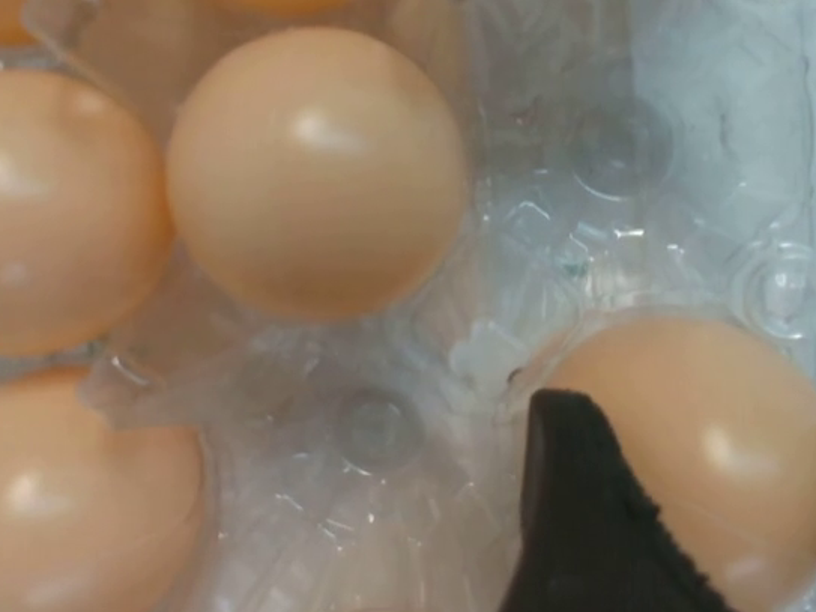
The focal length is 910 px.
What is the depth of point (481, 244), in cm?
15.7
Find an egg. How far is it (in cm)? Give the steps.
Pixel: (42, 235)
Edges: (39, 72), (39, 352)
Span in the image = 352 − 72 = 280 px
Real span ≈ 3.9 cm
Depth = focal length × real span ÷ span in the image = 910 × 3.9 ÷ 280 = 12.7 cm
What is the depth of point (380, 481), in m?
0.159
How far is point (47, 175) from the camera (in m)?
0.118
